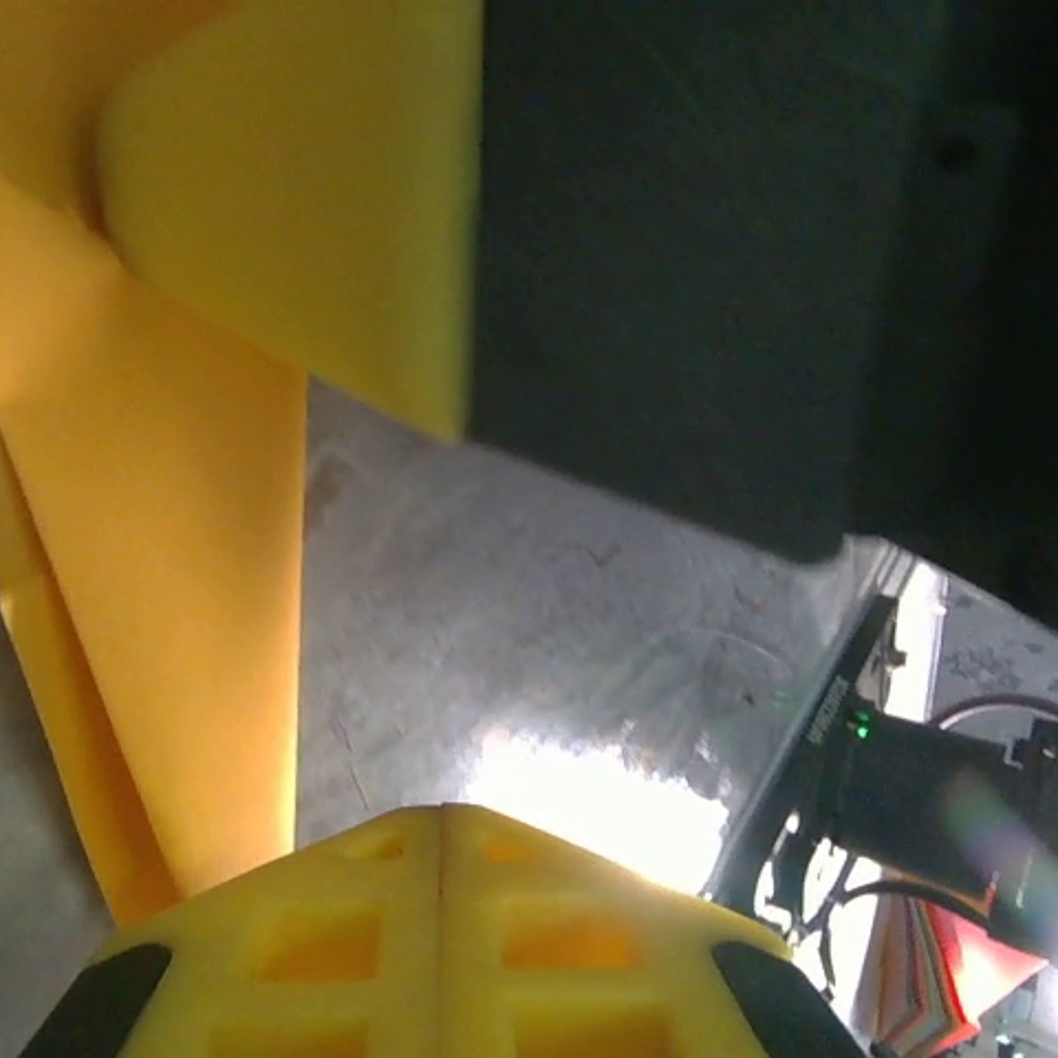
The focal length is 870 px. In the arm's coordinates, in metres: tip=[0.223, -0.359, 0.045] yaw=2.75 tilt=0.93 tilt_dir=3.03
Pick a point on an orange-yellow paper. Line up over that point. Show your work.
Orange-yellow paper: pixel (126, 441)
Spot straight below the gripper: (273, 781)
Error right in the picture ≈ -0.017 m
Error up in the picture ≈ 0.045 m
Picture right, in the arm's axes = (cos(yaw), sin(yaw)) = (cos(2.75), sin(2.75)) = (-0.924, 0.382)
Picture up, in the arm's axes = (-sin(yaw), cos(yaw)) = (-0.382, -0.924)
Move = error right × picture right + error up × picture up = -0.017 × (-0.924, 0.382) + 0.045 × (-0.382, -0.924) = (-0.001, -0.048) m
Goal = tip + move = (0.223, -0.359) + (-0.001, -0.048) = (0.222, -0.407) m
Length of the move = √((-0.001)² + (-0.048)²) = 0.048 m
Lined up already (within 0.02 m)? 0.048 ≥ 0.02, so no
